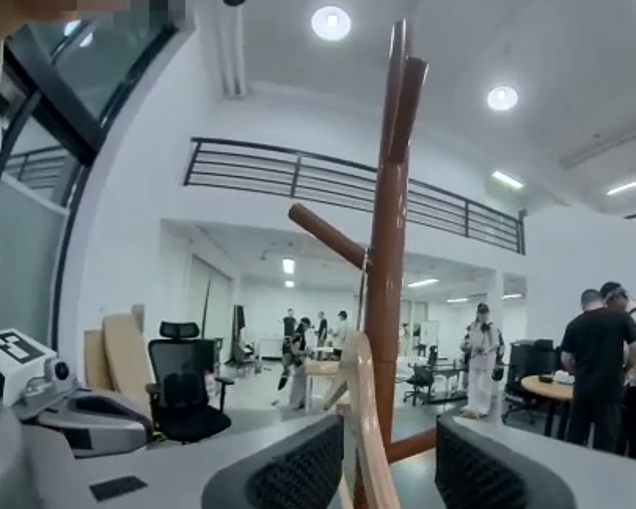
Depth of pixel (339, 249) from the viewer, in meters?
Its depth is about 0.213 m.
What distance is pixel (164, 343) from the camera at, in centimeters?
I'd say 198.8 cm.
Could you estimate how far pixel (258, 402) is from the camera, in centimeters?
Depth: 362.8 cm.
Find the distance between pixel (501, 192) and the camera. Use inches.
The camera is 179.8 in from pixel (501, 192).
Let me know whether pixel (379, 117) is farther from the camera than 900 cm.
no
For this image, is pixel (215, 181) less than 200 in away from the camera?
yes
